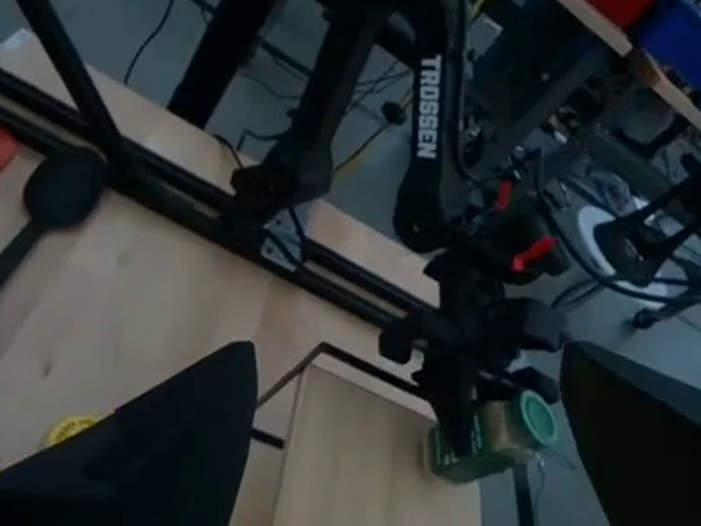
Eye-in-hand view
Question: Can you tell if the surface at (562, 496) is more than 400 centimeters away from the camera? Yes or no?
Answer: No

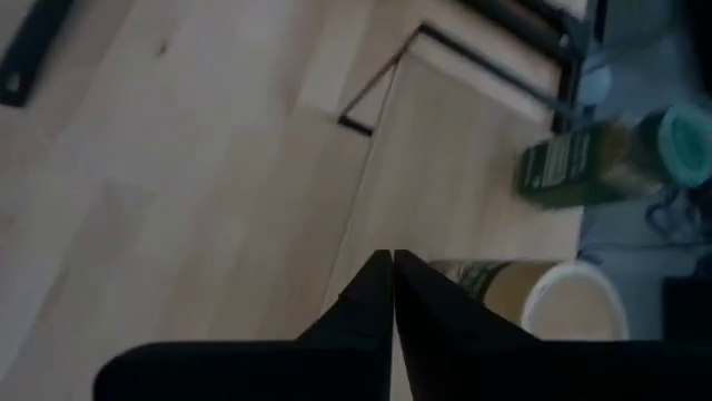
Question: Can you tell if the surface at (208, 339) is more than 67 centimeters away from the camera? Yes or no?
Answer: No

